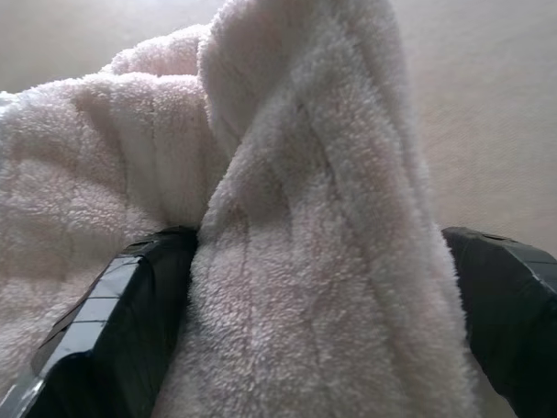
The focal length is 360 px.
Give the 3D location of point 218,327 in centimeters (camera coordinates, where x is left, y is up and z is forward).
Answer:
(1.2, -2.3, 7.2)

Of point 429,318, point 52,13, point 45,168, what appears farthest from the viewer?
point 52,13

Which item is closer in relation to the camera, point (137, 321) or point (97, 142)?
point (137, 321)

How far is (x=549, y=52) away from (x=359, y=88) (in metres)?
0.101

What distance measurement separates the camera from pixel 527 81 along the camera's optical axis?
11.7 cm

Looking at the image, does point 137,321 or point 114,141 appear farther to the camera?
point 114,141

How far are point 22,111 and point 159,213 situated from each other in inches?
1.66

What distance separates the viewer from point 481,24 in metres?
0.131

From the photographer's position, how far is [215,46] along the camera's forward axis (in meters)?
0.071

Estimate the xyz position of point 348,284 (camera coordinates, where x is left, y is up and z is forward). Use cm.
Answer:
(-1.2, -1.3, 6.1)

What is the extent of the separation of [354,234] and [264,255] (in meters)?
0.018

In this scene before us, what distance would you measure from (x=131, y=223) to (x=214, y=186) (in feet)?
0.075

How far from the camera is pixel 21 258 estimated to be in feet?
0.281

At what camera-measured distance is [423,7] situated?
14.3cm

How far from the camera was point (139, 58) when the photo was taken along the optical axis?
0.105 metres

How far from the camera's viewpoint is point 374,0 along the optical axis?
5.7cm

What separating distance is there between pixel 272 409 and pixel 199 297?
0.027 m

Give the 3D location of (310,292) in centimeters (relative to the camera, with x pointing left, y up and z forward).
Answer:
(-0.6, -1.4, 6.3)

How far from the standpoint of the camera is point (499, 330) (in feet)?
0.221

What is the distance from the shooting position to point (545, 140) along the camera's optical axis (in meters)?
0.107

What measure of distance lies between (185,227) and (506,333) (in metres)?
0.072

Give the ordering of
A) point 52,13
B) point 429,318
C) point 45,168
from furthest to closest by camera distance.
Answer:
1. point 52,13
2. point 45,168
3. point 429,318
